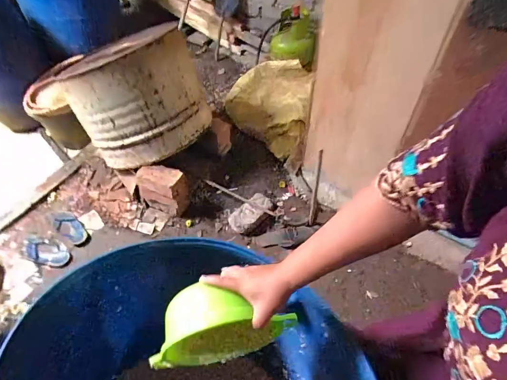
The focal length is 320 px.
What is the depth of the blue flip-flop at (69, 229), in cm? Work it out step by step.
Endpoints: (54, 214), (87, 243)
Physical size ≈ 20.6 cm
Apparent size = √((87 - 54)² + (243 - 214)²) = 44 px
Depth = focal length × physical size / apparent size = 320 × 20.6 / 44 = 149.8 cm
